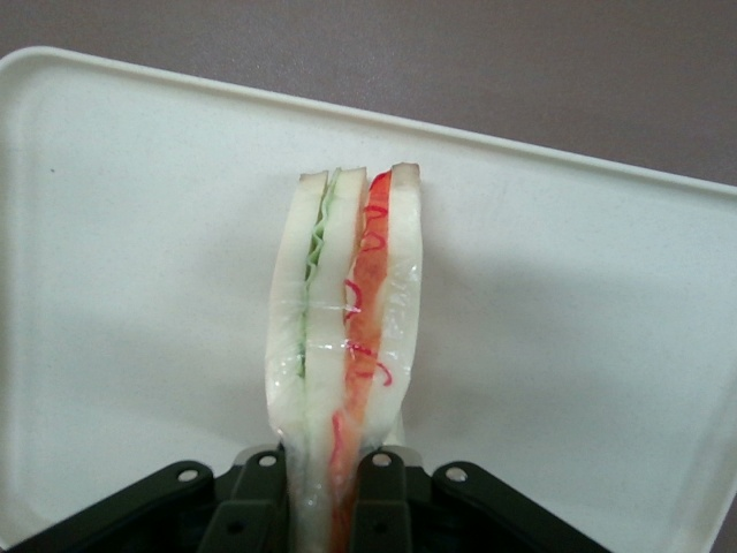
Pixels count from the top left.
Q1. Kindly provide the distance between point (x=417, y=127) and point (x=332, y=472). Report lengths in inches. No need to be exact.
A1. About 6 inches, straight-line.

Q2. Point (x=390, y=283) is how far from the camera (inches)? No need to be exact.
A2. The camera is 6 inches from point (x=390, y=283).

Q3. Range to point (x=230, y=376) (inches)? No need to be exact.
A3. Roughly 9 inches.

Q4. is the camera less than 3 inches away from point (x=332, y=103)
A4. no

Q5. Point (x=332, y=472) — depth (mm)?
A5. About 119 millimetres from the camera.

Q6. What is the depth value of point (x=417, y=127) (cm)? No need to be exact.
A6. About 20 centimetres.

